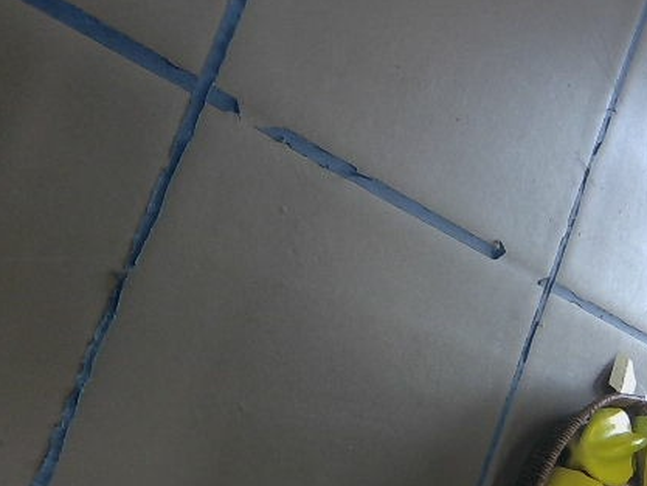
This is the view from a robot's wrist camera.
### the depth at pixel [152, 179]? Use millimeters.
383 millimeters.

### Tell me which of pixel [244, 13] and pixel [309, 359] sits nearer to the lens.
Pixel [244, 13].

### need distance pixel [126, 67] to pixel [380, 20]
Use millimeters.
178 millimeters.

### How far does pixel [196, 449] lie from the point of view of this shot? Use millimeters.
431 millimeters.

